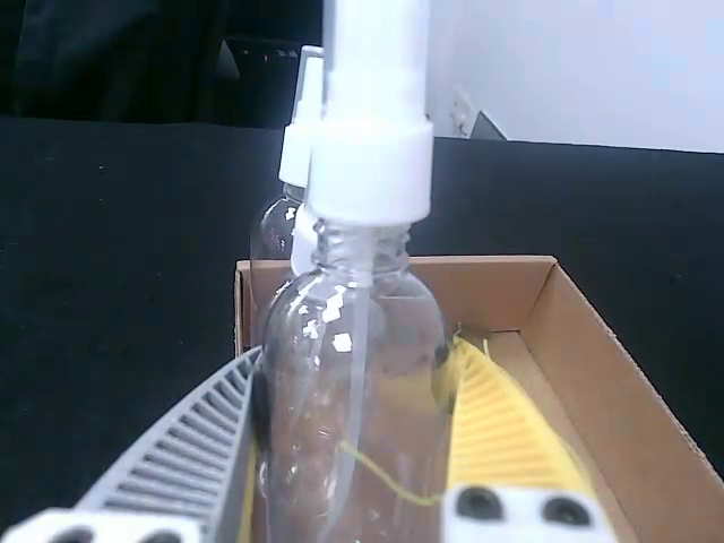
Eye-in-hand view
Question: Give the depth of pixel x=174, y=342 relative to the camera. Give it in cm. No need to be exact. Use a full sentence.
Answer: Judging by eye, pixel x=174, y=342 is 25 cm from the camera.

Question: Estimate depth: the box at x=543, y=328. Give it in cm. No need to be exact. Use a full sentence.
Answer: The box at x=543, y=328 appears at a camera distance of 26 cm.

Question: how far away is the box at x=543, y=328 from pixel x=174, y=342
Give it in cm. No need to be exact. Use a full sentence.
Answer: A string stretched from pixel x=174, y=342 to the box at x=543, y=328 would measure 19 cm.

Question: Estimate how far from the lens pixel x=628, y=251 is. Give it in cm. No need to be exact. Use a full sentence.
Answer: The camera depth at pixel x=628, y=251 is 36 cm.

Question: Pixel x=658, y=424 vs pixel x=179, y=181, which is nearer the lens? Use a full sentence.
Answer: Between pixel x=658, y=424 and pixel x=179, y=181, the lens is nearest to pixel x=658, y=424.

